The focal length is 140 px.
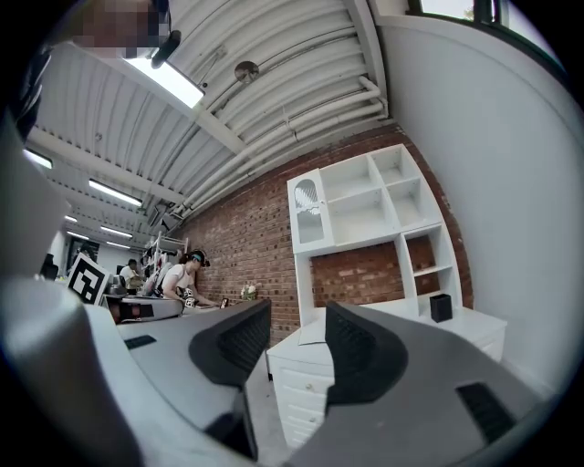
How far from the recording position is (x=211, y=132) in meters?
1.27

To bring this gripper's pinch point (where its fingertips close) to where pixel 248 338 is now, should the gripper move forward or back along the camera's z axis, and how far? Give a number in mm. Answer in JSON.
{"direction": "back", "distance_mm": 31}

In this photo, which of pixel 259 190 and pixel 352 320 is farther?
pixel 259 190

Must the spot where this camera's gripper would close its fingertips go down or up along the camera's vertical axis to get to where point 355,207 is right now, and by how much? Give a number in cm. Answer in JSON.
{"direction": "up", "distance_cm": 25.9}

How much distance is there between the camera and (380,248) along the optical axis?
0.96m

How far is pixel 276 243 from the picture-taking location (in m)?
1.44

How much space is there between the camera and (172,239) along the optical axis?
7.407 feet

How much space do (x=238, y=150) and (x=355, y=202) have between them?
1.60 meters

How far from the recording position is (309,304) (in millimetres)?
969

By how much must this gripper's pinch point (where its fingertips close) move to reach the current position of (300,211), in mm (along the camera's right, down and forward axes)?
(52, -219, 909)

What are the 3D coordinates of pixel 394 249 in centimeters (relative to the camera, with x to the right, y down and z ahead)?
(76.2, 12.3, 91.2)

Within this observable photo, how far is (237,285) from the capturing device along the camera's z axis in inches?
61.31

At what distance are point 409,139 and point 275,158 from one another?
156.2 cm

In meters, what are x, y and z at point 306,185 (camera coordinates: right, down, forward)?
(0.091, -0.380, 1.056)

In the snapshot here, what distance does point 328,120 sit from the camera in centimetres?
116.0

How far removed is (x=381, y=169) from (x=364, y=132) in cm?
67.1

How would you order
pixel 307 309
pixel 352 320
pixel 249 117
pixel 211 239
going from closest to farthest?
pixel 352 320, pixel 307 309, pixel 249 117, pixel 211 239

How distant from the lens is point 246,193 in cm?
192.1

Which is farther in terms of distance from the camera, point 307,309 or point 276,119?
point 276,119

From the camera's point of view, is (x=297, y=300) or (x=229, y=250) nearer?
(x=297, y=300)

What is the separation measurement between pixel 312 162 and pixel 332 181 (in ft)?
1.71

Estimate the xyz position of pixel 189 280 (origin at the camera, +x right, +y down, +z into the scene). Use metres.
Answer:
(-1.137, 0.509, 1.232)

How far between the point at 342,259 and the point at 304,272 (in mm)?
339

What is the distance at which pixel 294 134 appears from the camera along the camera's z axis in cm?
132.3

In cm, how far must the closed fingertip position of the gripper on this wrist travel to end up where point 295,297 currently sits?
121.1

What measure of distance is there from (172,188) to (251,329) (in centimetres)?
342.0

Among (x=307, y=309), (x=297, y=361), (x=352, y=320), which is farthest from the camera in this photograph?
(x=307, y=309)
